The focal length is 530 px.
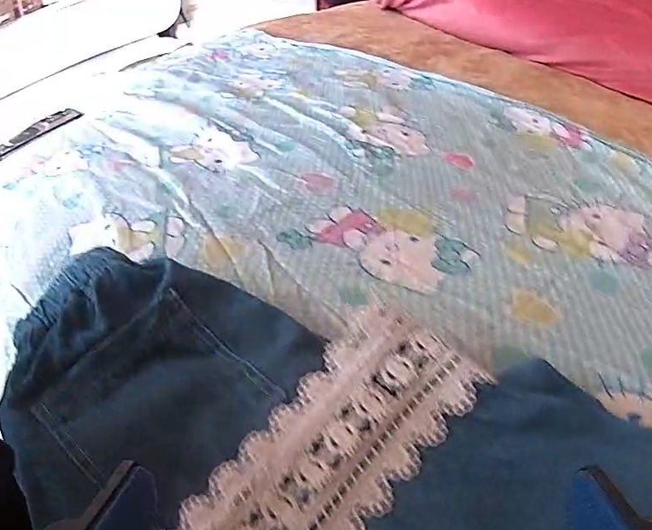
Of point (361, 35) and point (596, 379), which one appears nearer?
point (596, 379)

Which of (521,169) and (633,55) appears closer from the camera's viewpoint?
(521,169)

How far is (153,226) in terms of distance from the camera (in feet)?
1.346

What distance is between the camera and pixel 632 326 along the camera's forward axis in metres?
0.285

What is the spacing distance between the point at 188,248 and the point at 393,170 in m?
0.190

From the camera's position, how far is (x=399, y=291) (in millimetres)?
332

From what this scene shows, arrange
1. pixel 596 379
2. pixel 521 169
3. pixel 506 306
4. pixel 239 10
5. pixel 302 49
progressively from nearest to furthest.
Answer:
1. pixel 596 379
2. pixel 506 306
3. pixel 521 169
4. pixel 302 49
5. pixel 239 10

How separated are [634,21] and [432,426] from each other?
730mm

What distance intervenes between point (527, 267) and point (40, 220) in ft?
1.396

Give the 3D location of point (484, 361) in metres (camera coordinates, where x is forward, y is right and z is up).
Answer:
(0.280, 0.088, -0.053)

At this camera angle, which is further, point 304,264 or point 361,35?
point 361,35

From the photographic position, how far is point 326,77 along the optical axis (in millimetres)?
659

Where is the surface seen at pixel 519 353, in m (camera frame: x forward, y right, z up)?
(0.281, 0.110, -0.049)

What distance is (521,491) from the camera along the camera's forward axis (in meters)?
0.199

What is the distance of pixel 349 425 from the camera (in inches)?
8.37

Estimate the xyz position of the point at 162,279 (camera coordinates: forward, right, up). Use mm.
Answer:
(287, -92, -7)

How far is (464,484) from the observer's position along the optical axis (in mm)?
200

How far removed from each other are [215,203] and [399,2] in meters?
0.722

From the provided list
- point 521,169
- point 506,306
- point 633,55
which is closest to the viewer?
point 506,306

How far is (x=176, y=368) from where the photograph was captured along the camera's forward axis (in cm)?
26.3

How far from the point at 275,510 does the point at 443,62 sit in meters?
0.664

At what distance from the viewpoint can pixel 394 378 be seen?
0.227m

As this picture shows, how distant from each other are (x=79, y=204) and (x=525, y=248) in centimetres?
39.3
